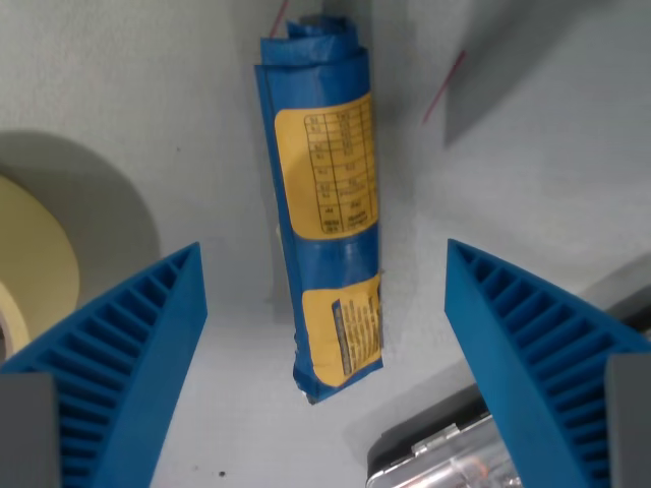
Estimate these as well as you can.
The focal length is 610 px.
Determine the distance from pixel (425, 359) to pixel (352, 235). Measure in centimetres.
Best guess: 9.1 centimetres.
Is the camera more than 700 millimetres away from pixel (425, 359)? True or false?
false
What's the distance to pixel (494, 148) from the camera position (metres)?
Depth: 0.242 metres.
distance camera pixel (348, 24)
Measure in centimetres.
Looks like 20.8 centimetres.
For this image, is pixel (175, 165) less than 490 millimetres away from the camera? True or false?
true
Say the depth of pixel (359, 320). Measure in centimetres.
Depth: 24.7 centimetres.
